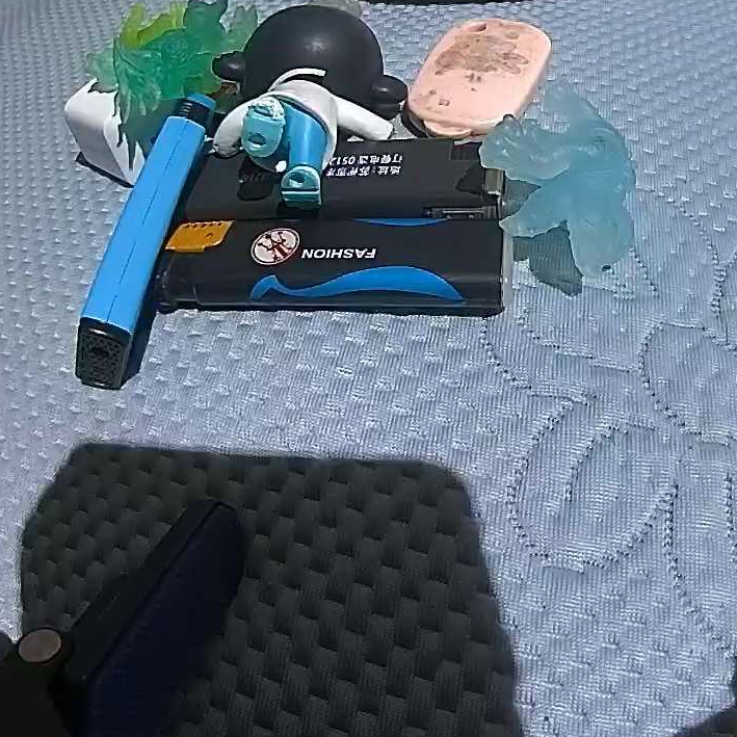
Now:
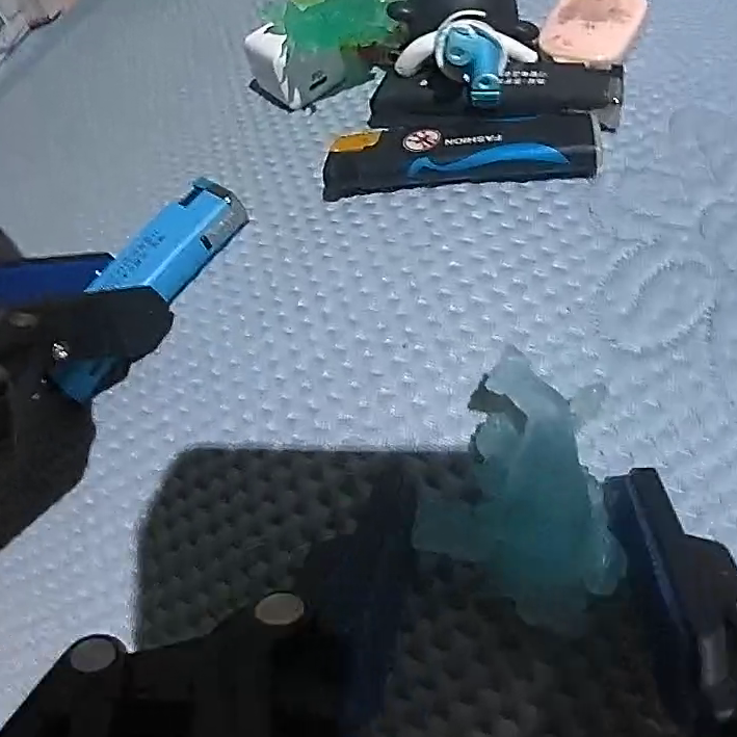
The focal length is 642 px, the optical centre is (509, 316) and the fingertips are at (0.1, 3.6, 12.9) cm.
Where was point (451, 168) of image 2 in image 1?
[307, 294]
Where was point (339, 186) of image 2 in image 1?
[170, 299]
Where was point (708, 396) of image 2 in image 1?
[677, 622]
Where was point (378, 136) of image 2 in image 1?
[224, 233]
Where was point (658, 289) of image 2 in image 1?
[598, 471]
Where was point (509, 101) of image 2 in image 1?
[349, 201]
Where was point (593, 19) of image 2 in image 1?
[479, 68]
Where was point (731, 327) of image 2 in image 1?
[699, 519]
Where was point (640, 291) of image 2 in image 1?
[574, 475]
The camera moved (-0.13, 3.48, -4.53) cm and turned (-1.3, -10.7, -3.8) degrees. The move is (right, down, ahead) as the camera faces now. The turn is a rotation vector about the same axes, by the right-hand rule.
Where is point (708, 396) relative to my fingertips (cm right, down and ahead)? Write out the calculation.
Match in image 1: (677, 622)
Lens distortion: too large to triangulate
Depth ≈ 13.8 cm
Right of the camera = (x - centre x) × depth / focal length = (708 - 509) × 13.8 / 642 = 4.3 cm
Down from the camera = (y - centre y) × depth / focal length = (396 - 316) × 13.8 / 642 = 1.7 cm
Offset = (right, down, depth) - fingertips = (4.3, 1.7, 13.8) - (0.1, 3.6, 12.9) = (4.2, -1.9, 0.9) cm
Between the fingers? maybe
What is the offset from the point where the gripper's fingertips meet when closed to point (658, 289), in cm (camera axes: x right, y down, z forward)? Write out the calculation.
Match in image 1: (598, 471)
Lens distortion: small
Corrected for the turn = (598, 471) rotated by (1.3, 10.7, 3.8) degrees = (713, 472)
Parallax in y = 472 - 289 = 183 px
Pixels from centre = 472 - 316 = 156 px
Depth = (focal length × move down - pixels from centre × move ahead) / parallax = (642 × 3.48 - 156 × (-4.53)) / 183 = (2234.16 - (-706.68)) / 183 = 2940.84 / 183 = 16.1 cm
Right of the camera = (x - centre x) × depth / focal length = (658 - 509) × 16.1 / 642 = 3.7 cm
Down from the camera = (y - centre y) × depth / focal length = (289 - 316) × 16.1 / 642 = -0.7 cm
Offset = (right, down, depth) - fingertips = (3.7, -0.7, 16.1) - (0.1, 3.6, 12.9) = (3.6, -4.3, 3.2) cm
Between the fingers? no
